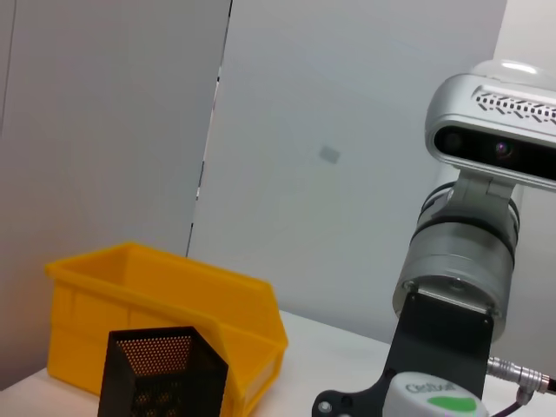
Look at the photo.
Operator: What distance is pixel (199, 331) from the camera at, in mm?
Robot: 452mm
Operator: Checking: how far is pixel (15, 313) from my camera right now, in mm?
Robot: 544mm
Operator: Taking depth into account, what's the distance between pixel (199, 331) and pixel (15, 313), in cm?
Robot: 21.9cm
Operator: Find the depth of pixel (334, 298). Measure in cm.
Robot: 85.0cm
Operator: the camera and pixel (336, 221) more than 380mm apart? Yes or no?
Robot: yes
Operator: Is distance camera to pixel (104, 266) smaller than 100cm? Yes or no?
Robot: yes
